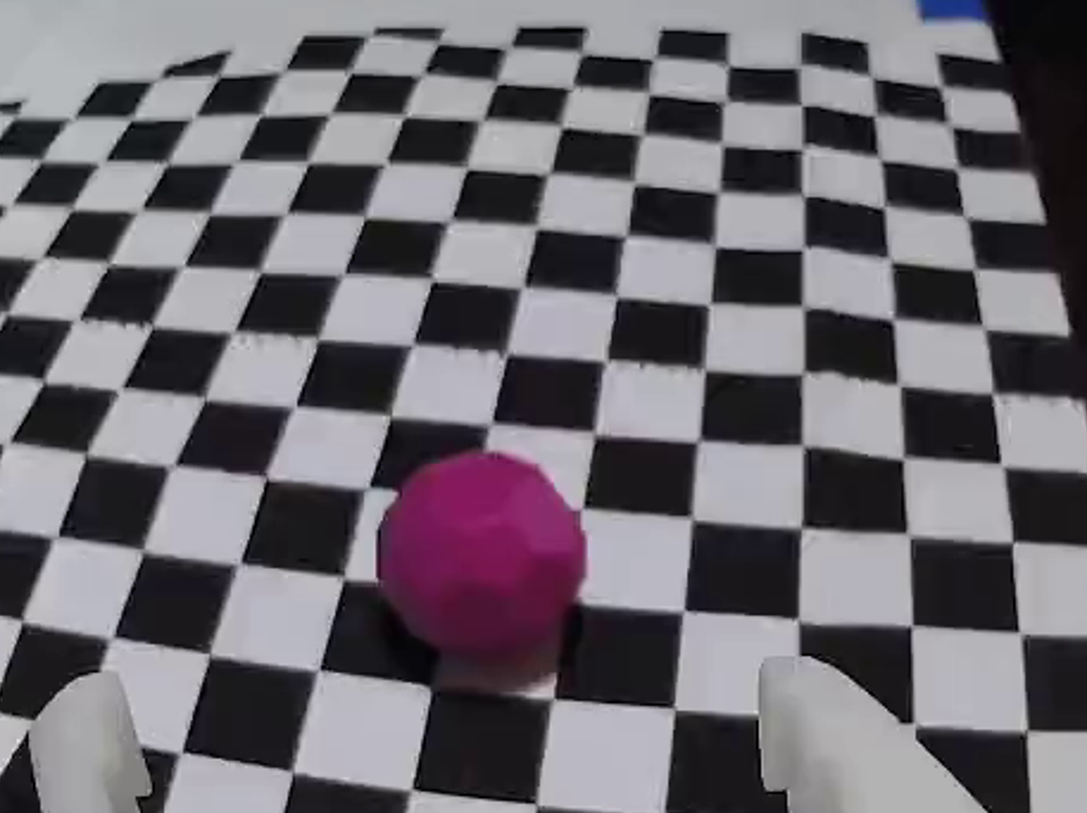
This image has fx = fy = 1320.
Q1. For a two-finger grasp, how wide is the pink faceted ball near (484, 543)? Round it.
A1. About 3 cm.

